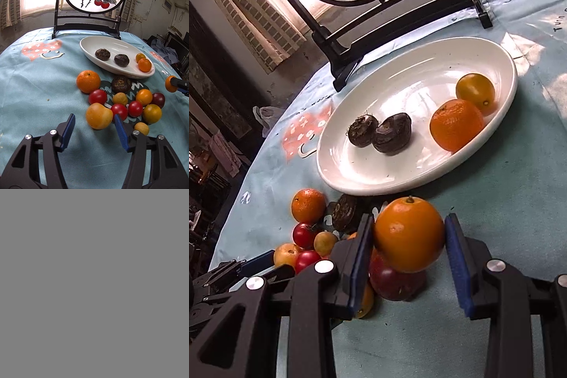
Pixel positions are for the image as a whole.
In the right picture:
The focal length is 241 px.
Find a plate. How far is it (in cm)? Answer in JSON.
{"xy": [414, 89], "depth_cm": 32.4}
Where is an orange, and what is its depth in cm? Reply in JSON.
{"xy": [410, 237], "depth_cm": 10.5}
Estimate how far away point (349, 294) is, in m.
0.065
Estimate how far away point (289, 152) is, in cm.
43.3
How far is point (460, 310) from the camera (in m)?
0.132
